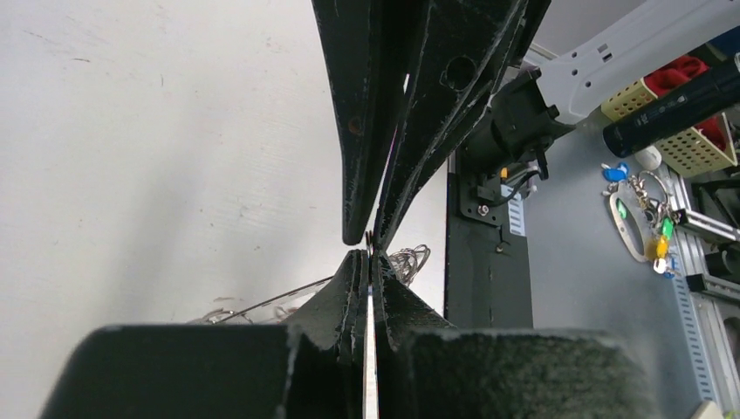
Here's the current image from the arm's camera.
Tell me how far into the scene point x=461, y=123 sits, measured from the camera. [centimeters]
It's roughly 15.1cm from the lens.

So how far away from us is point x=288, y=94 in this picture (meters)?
It's about 0.440m away.

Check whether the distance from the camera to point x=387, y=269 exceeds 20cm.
no

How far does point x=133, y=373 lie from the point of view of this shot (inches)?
The depth is 1.2in.

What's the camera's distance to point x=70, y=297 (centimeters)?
The camera is 29.2cm from point x=70, y=297.

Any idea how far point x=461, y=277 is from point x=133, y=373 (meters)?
I'd say 0.444m.

